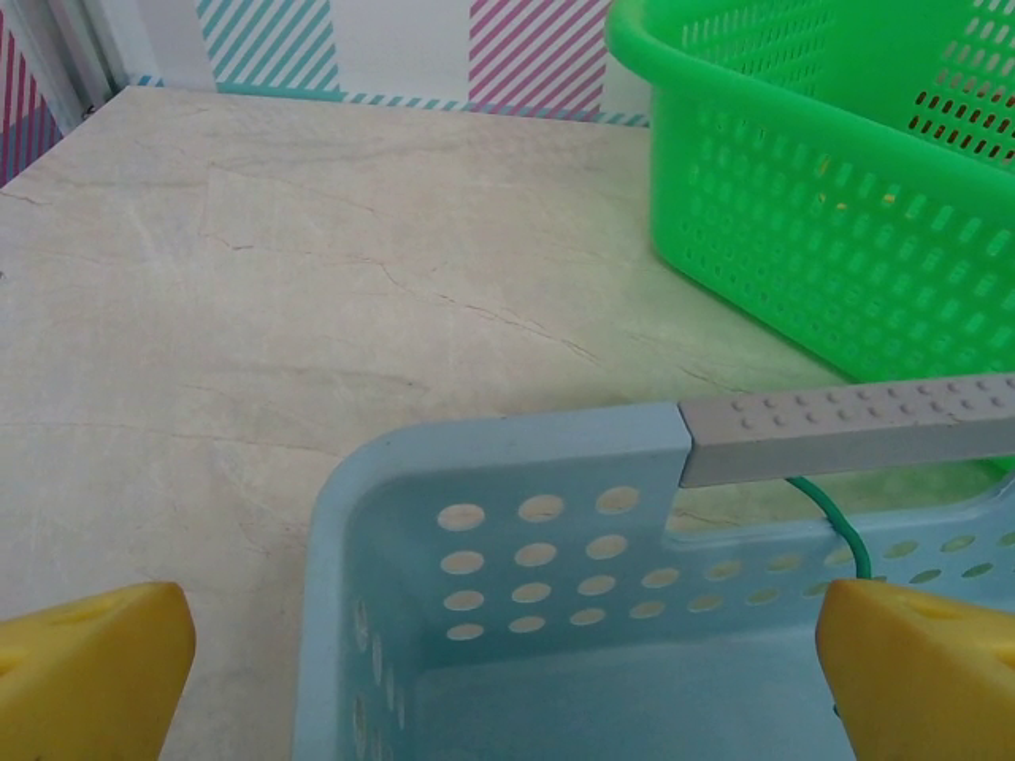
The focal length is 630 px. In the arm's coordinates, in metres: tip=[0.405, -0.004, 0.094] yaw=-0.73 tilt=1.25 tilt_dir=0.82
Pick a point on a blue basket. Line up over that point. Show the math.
Blue basket: at (505, 603)
Going straight down, the gripper lands at: (482, 756)
Gap right in the picture ≈ 0.003 m
Gap up in the picture ≈ 0.023 m
Picture right, in the arm's axes = (cos(yaw), sin(yaw)) = (cos(-0.73), sin(-0.73)) = (0.745, -0.667)
Picture up, in the arm's axes = (-sin(yaw), cos(yaw)) = (0.667, 0.745)
Move = gap right · picture right + gap up · picture up = 0.003 · (0.745, -0.667) + 0.023 · (0.667, 0.745) = (0.018, 0.015) m
Target = tip + move = (0.405, -0.004) + (0.018, 0.015) = (0.423, 0.011) m
Length of the move = √(0.018² + 0.015²) = 0.023 m
Lined up already (within 0.02 m)? 0.023 ≥ 0.02, so no
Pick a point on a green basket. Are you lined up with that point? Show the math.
Green basket: at (833, 143)
Going straight down, the gripper lands at: (482, 756)
Gap right in the picture ≈ 0.087 m
Gap up in the picture ≈ 0.121 m
Picture right, in the arm's axes = (cos(yaw), sin(yaw)) = (cos(-0.73), sin(-0.73)) = (0.745, -0.667)
Picture up, in the arm's axes = (-sin(yaw), cos(yaw)) = (0.667, 0.745)
Move = gap right · picture right + gap up · picture up = 0.087 · (0.745, -0.667) + 0.121 · (0.667, 0.745) = (0.146, 0.032) m
Target = tip + move = (0.405, -0.004) + (0.146, 0.032) = (0.551, 0.028) m
Length of the move = √(0.146² + 0.032²) = 0.149 m
Lined up (within 0.02 m)? 0.149 ≥ 0.02, so no
